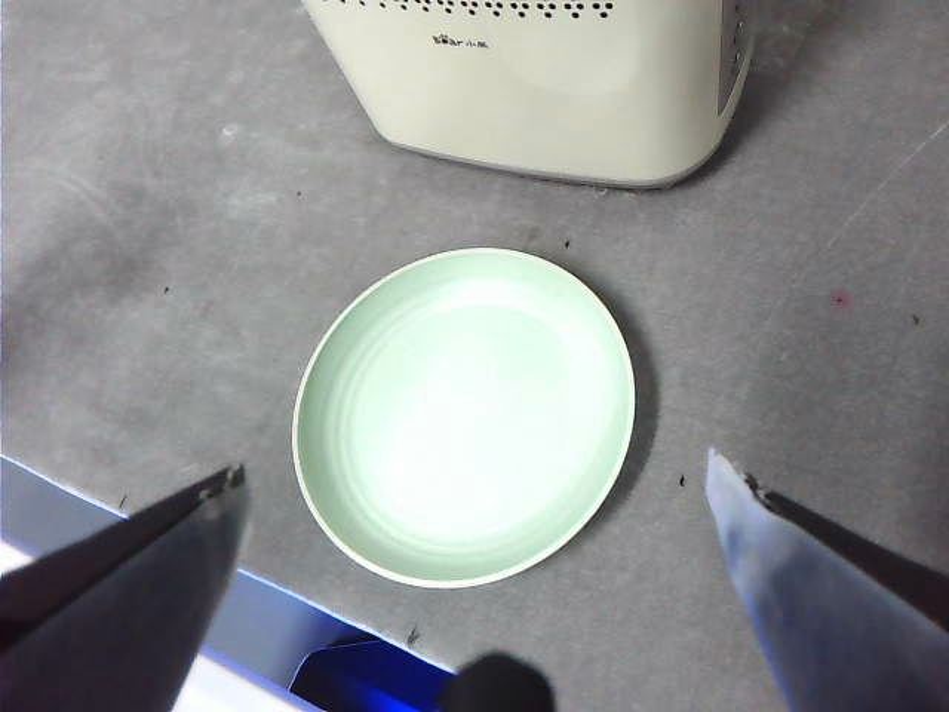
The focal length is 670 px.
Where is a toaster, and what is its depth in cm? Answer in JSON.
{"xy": [617, 92], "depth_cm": 34.2}
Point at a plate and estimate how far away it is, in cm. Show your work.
Location: (466, 399)
Opposite edges: (304, 497), (621, 339)
Span in the image = √((621 - 304)² + (497 - 339)²) = 354 px
Real span ≈ 19.6 cm
Distance from the camera = focal length × real span / span in the image = 670 × 19.6 / 354 = 37.1 cm
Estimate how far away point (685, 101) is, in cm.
34.6
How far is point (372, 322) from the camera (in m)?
0.411
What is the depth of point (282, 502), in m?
0.403
